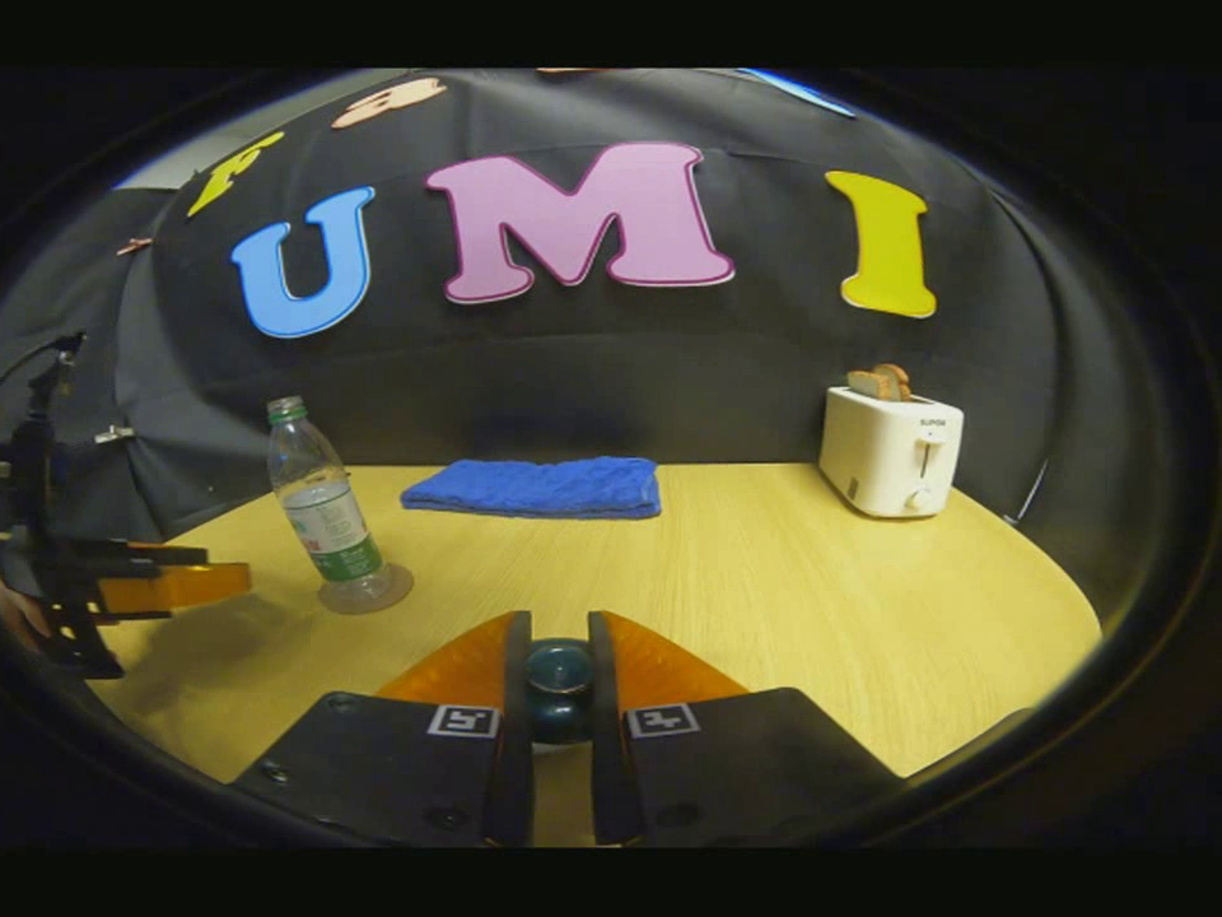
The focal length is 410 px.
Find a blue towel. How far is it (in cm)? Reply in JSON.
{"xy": [597, 488], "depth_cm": 49.9}
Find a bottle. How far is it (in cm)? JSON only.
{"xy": [365, 583], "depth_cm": 32.2}
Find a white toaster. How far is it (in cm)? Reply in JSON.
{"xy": [891, 441], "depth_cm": 32.3}
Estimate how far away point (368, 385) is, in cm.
63.2
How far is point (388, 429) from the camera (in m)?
0.676
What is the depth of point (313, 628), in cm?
28.3
